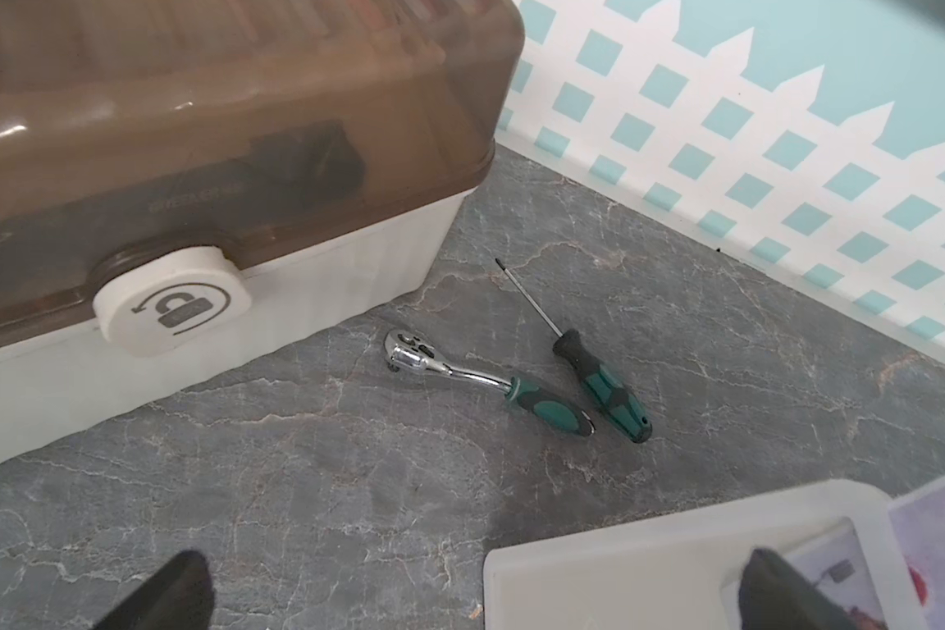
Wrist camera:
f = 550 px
Question: How much approach distance remains between the fingertips and the screwdriver seen at (577, 347) in centimeters?
Answer: 27 cm.

Question: Euclidean distance, fingertips → the ratchet seen at (476, 376) in centimeters?
Answer: 28 cm.

